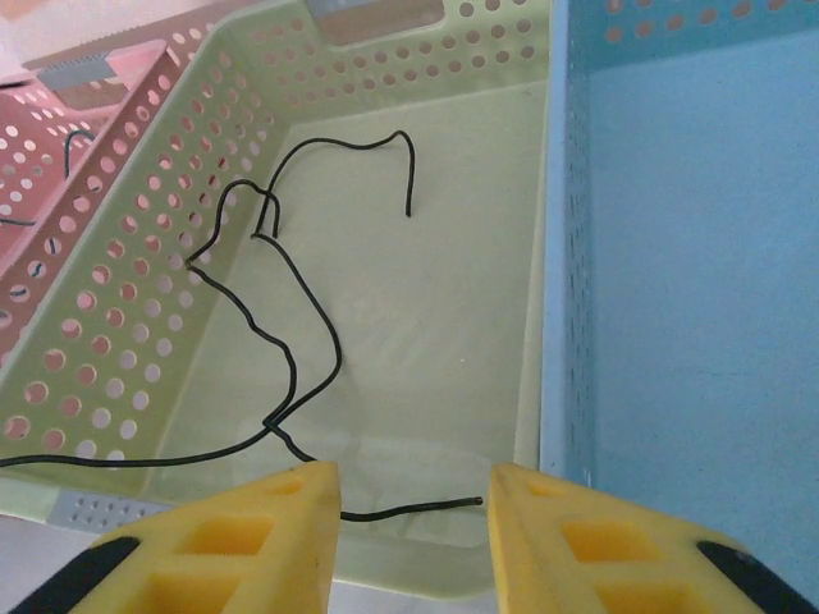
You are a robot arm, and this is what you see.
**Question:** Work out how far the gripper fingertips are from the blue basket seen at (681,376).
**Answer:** Around 5.4 inches

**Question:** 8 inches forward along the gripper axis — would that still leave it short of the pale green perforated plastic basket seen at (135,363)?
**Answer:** Nope

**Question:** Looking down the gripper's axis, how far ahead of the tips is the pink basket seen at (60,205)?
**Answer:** Around 7.4 inches

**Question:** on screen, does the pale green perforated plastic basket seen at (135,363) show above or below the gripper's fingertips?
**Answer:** Above

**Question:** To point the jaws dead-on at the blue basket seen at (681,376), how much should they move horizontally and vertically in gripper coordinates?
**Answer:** Right 3.9 inches / down 1.4 inches

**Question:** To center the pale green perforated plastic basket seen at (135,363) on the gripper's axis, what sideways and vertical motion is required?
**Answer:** Left 5.4 inches / down 2.5 inches

